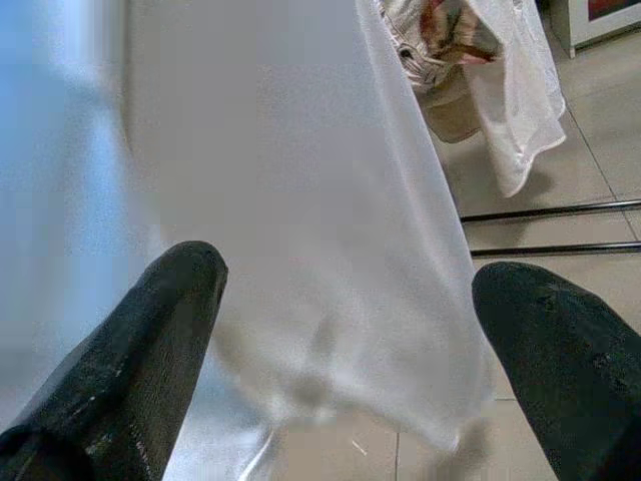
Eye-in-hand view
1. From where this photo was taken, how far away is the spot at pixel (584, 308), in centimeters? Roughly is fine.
Around 7 cm
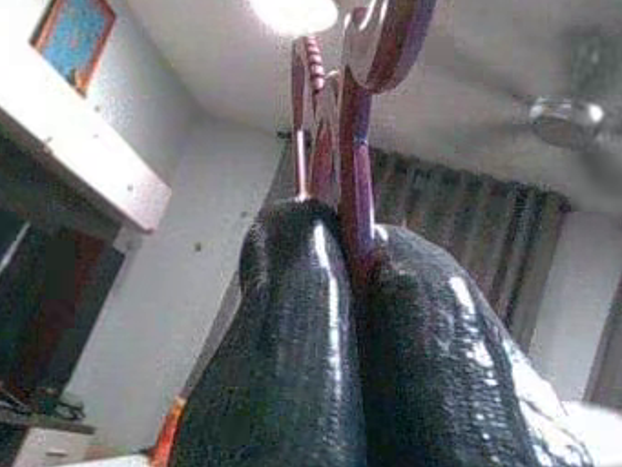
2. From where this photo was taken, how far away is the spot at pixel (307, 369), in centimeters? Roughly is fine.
Around 6 cm
